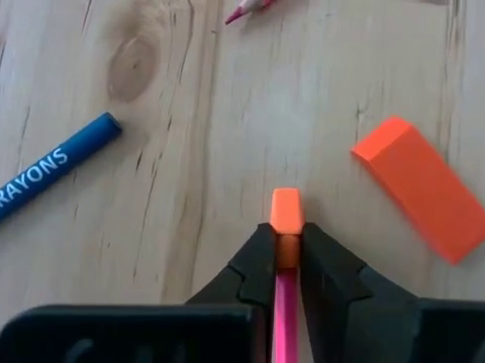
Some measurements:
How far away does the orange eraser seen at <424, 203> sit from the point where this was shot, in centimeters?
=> Approx. 9.3 cm
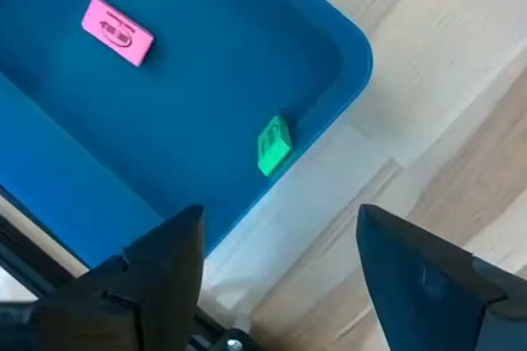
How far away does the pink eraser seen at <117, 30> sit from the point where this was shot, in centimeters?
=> Approx. 24.8 cm
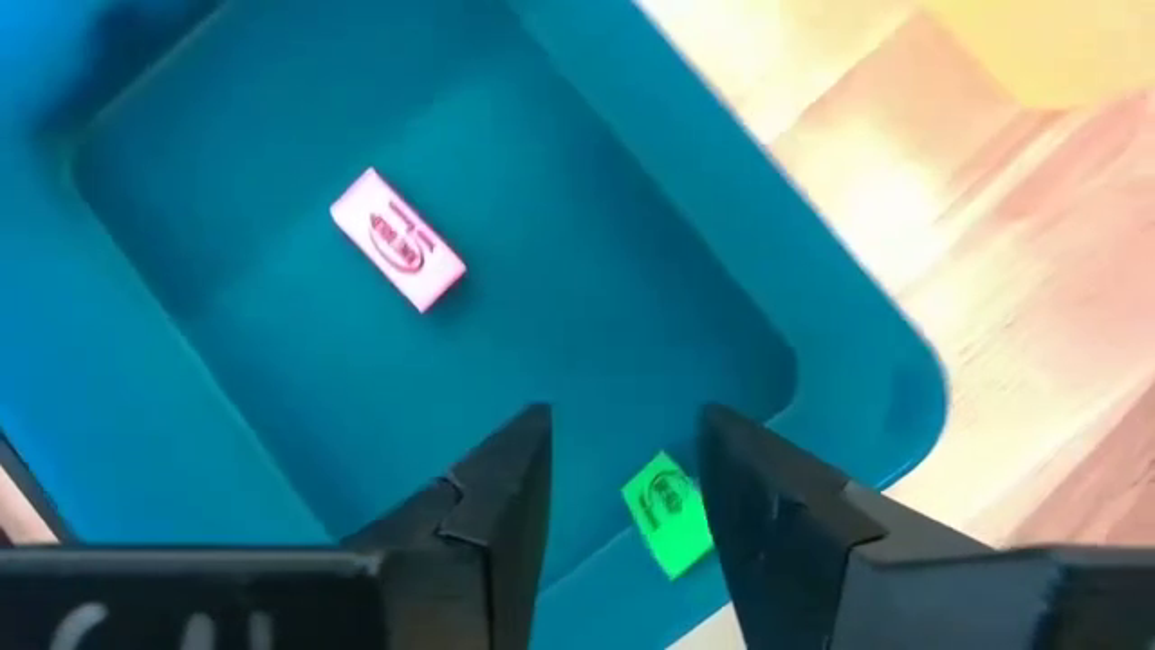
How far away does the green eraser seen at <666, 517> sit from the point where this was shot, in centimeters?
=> Approx. 16.3 cm
